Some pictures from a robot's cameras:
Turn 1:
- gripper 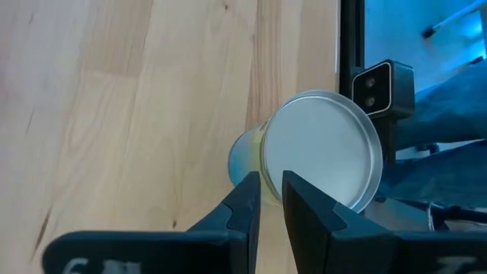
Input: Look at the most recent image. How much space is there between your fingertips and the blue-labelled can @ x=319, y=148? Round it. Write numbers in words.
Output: Four centimetres.
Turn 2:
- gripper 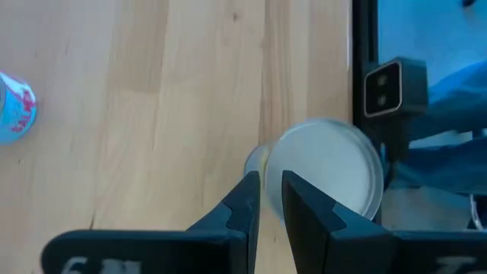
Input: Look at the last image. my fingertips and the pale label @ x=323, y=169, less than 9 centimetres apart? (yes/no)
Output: Yes.
